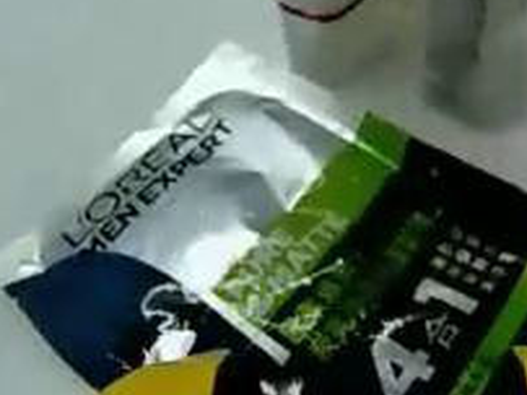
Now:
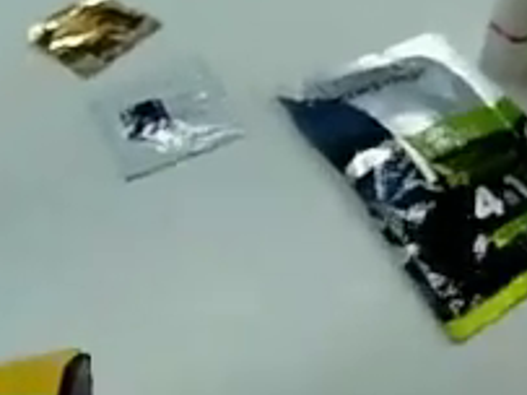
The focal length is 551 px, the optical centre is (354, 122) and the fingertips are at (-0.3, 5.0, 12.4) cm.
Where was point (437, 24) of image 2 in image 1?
[226, 31]
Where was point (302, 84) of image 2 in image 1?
[40, 236]
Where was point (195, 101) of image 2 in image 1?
out of view
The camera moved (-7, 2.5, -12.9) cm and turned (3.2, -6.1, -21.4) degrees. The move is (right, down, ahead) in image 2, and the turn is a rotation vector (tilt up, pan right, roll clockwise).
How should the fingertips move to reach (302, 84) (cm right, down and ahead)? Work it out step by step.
Match in image 1: (40, 236)
Lens distortion: too large to triangulate
Depth ≈ 29.3 cm
Right of the camera = (x - centre x) · depth / focal length = (302 - 354) · 29.3 / 551 = -2.8 cm
Down from the camera = (y - centre y) · depth / focal length = (84 - 122) · 29.3 / 551 = -2.0 cm
From the fingertips = (right, down, depth) - fingertips = (-2.8, -2.0, 29.3) - (-0.3, 5.0, 12.4) = (-2.5, -7.0, 16.9) cm
Is that point where the fingertips would close? no
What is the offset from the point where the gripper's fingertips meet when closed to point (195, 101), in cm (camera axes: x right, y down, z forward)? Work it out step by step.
Match in image 1: out of view, so can't triangulate
Depth ≈ 27.4 cm
Right of the camera ≈ -8.2 cm
Down from the camera ≈ -1.1 cm
From the fingertips = (right, down, depth) - fingertips = (-8.2, -1.1, 27.4) - (-0.3, 5.0, 12.4) = (-7.9, -6.1, 15.0) cm
Is that point where the fingertips would close? no
